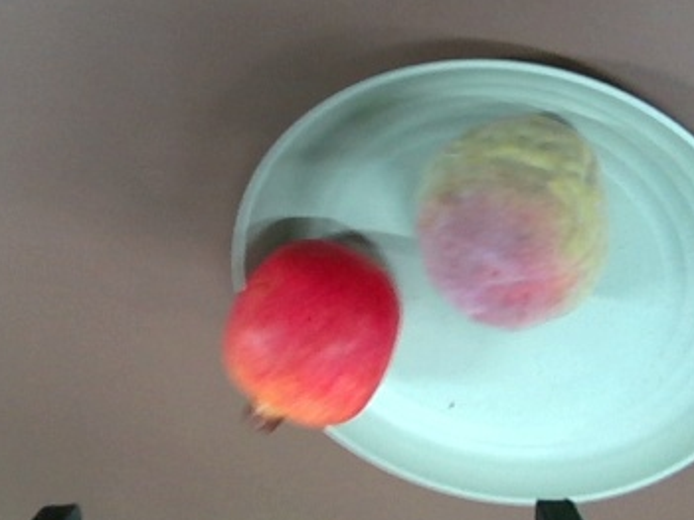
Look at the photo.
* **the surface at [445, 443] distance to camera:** 394 mm
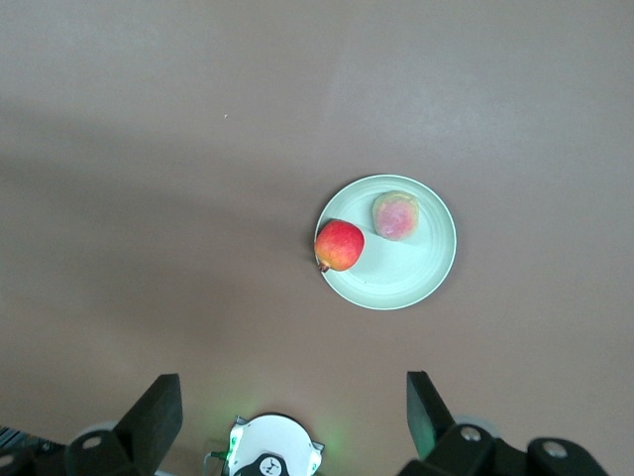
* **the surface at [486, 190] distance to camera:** 599 mm
